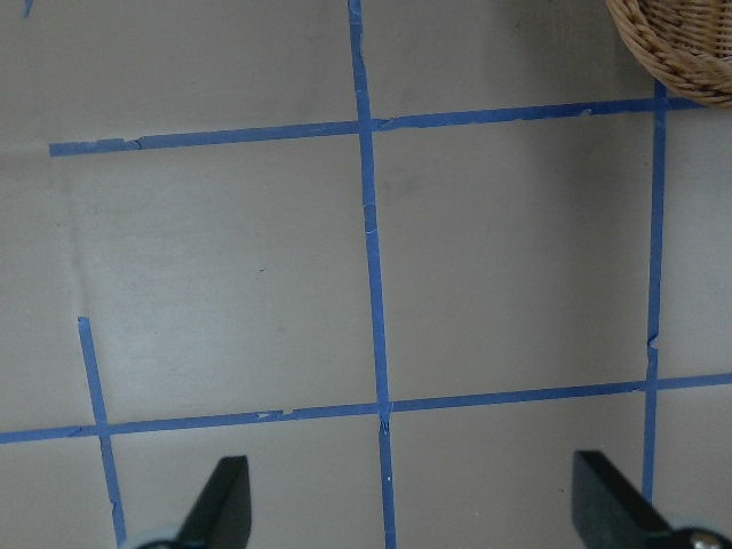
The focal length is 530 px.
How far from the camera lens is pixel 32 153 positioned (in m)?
0.419

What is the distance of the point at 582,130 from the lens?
1.400 ft

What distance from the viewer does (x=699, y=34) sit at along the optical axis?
40.4 centimetres

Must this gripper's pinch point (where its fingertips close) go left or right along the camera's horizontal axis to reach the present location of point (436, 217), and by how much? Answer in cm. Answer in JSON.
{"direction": "right", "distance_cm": 4.4}

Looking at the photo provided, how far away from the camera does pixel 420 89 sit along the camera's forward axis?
417 millimetres

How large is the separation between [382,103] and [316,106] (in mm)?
52

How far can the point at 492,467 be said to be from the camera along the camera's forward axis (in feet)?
1.579

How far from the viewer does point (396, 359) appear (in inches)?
18.09

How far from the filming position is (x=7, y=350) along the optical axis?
1.471ft

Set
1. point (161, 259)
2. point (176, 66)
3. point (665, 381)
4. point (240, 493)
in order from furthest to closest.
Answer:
point (665, 381) > point (161, 259) > point (176, 66) > point (240, 493)

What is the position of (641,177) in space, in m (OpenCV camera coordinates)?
(0.223, -0.079, 0.435)

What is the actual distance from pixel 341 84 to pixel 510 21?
13.9 centimetres

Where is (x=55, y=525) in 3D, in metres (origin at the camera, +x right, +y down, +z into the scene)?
(-0.285, 0.229, 0.481)

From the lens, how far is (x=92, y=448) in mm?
467

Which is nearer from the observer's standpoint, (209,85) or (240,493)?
(240,493)

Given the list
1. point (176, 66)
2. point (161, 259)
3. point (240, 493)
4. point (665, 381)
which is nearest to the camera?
point (240, 493)

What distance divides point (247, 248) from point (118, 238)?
0.105m

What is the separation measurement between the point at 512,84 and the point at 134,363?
0.387m

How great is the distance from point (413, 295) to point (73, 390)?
0.303 meters

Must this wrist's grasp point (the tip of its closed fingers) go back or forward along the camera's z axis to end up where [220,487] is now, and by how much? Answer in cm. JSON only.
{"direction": "back", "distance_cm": 3.4}

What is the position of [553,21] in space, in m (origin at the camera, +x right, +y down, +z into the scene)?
(0.143, -0.196, 0.410)

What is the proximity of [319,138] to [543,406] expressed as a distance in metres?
0.301

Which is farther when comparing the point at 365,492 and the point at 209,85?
the point at 365,492

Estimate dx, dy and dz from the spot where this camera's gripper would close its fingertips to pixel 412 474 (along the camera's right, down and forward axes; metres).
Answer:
(0.028, 0.123, 0.321)

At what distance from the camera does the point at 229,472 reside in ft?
0.439

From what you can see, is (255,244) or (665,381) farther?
(665,381)

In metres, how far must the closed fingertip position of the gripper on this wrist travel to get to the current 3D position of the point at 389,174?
0.302
